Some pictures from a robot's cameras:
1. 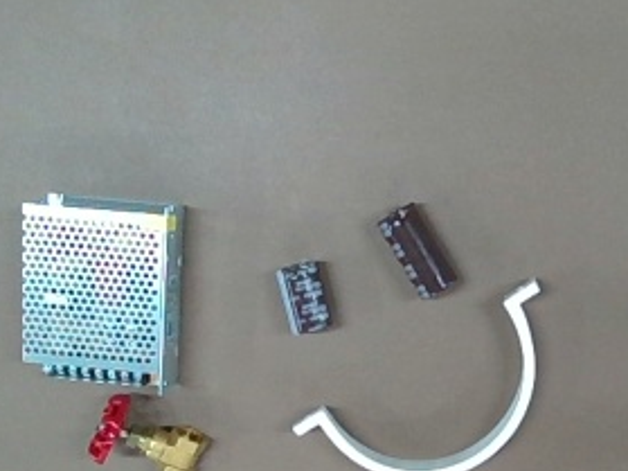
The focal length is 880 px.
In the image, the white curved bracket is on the right.
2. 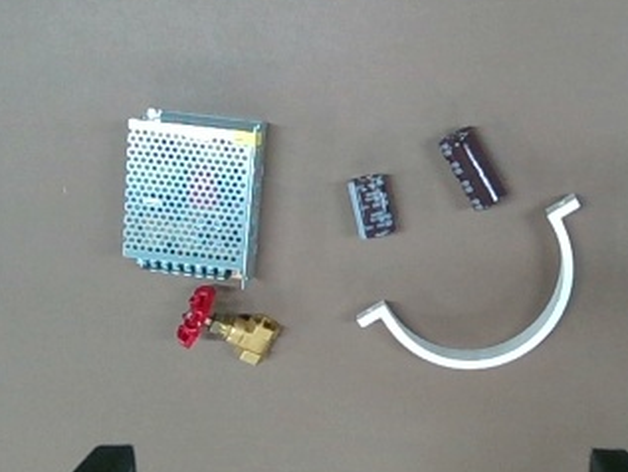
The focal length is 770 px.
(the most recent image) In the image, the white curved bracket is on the right.
